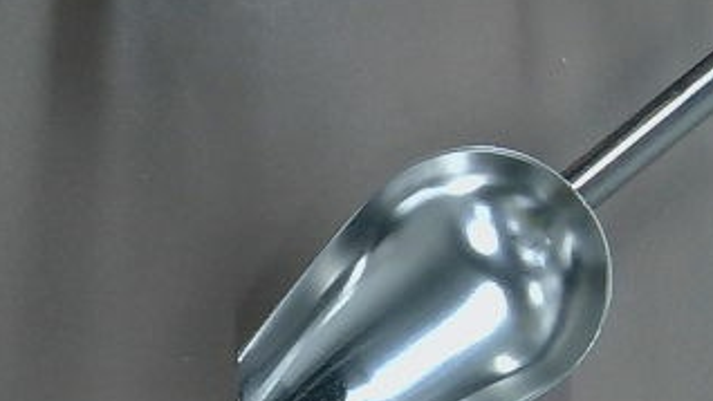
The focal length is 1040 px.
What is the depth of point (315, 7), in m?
0.439
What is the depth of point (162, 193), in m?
0.423
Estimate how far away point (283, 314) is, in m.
0.394
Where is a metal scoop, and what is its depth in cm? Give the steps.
Position in the image: (454, 301)
Edges: (433, 157), (599, 323)
Span in pixels = sqrt((599 - 433)^2 + (323 - 157)^2) = 235 px
Actual span ≈ 8.7 cm
Depth = focal length * actual span / span in pixels = 1040 * 8.7 / 235 = 38.5 cm
